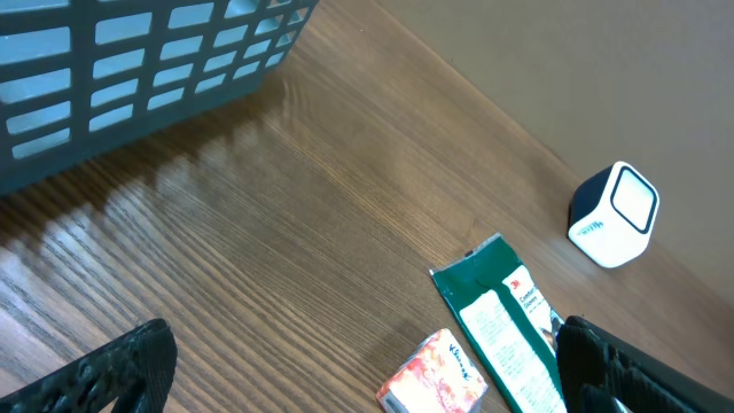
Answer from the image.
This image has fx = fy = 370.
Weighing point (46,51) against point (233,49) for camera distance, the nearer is point (46,51).
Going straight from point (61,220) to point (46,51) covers 106 millimetres.
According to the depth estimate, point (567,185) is 597 millimetres from the camera.
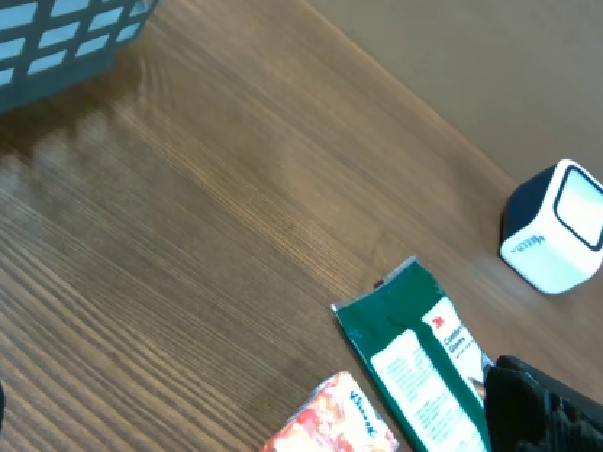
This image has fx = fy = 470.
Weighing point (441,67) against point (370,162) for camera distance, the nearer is point (370,162).
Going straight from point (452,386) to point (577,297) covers 315 millimetres.
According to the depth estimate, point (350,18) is 607 millimetres from the camera.
